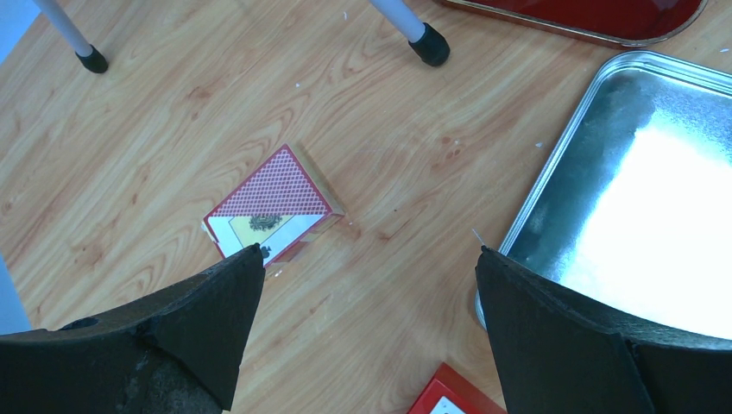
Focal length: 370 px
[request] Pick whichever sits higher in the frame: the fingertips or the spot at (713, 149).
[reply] the spot at (713, 149)
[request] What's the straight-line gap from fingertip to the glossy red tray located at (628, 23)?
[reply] 211 millimeters
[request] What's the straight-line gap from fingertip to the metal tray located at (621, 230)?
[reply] 157 millimeters
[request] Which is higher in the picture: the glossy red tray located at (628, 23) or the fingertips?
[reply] the glossy red tray located at (628, 23)
